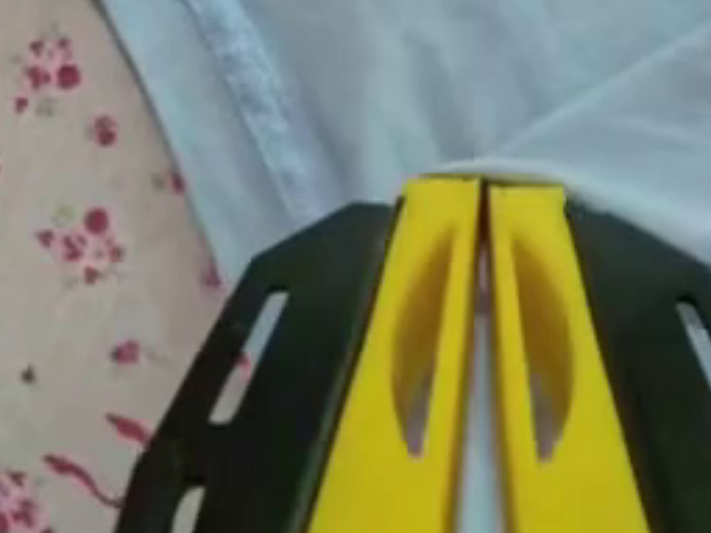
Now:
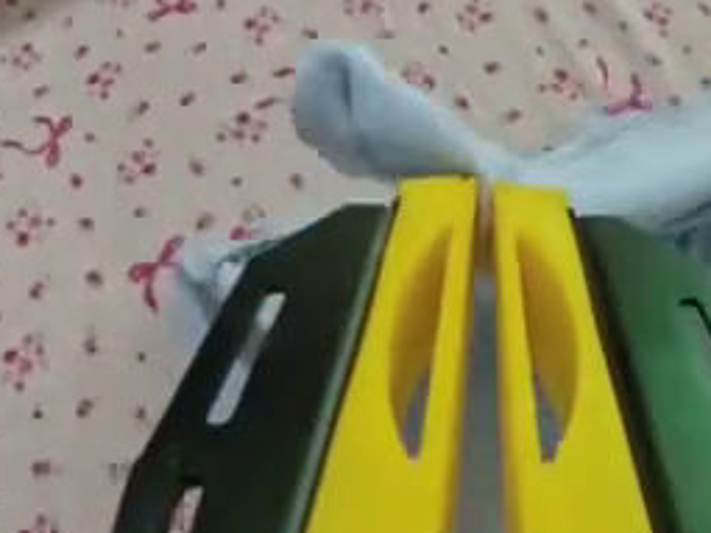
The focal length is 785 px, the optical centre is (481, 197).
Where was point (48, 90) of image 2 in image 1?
out of view
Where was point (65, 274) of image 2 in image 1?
out of view
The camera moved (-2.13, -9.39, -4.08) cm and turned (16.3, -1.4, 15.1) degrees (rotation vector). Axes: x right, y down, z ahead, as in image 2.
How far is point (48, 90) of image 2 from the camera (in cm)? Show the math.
In image 1: out of view, so can't triangulate
Estimated depth: about 29.9 cm
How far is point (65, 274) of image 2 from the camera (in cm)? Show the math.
In image 1: out of view, so can't triangulate
Estimated depth: about 25.9 cm
